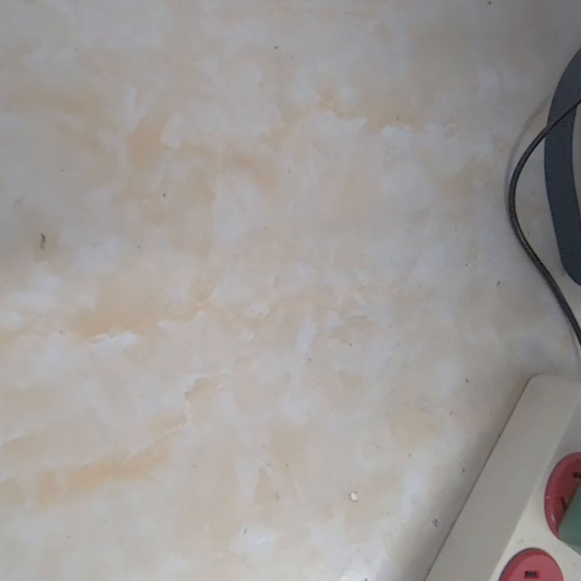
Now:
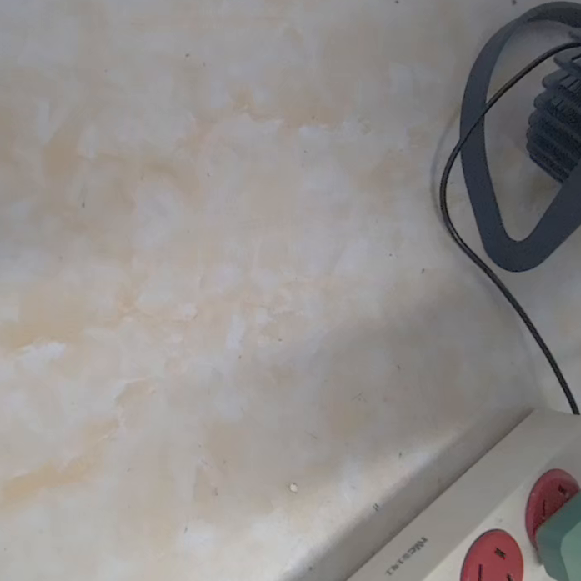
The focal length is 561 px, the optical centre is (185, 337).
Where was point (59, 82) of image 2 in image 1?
[147, 69]
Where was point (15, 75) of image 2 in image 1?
[105, 59]
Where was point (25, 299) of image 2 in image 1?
[102, 287]
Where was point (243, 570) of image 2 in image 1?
[300, 576]
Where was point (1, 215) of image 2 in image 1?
[83, 200]
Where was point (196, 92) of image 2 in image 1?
[282, 86]
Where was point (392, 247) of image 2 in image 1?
[468, 257]
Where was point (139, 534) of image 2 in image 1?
[200, 532]
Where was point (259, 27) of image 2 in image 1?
[349, 22]
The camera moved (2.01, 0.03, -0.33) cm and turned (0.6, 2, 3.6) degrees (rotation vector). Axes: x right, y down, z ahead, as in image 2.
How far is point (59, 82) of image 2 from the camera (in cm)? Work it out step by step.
In image 1: (147, 69)
Lens distortion: small, but non-square pixels can throw off triangulation
Depth by eye ≈ 20.6 cm
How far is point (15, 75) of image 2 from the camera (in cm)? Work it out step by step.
In image 1: (105, 59)
Lens distortion: small, but non-square pixels can throw off triangulation
Depth by eye ≈ 20.0 cm
